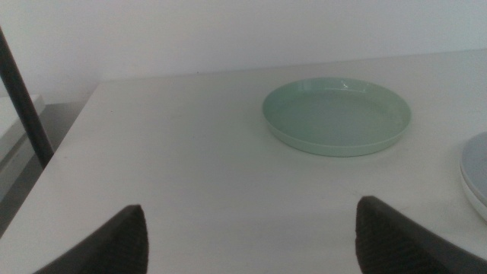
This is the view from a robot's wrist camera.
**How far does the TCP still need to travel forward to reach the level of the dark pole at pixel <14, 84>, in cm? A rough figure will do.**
Approx. 28 cm

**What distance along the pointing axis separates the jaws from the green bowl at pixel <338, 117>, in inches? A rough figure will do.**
Approx. 13 in

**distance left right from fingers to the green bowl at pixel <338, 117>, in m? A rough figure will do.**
Right by 0.13 m

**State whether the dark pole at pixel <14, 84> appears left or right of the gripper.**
Left

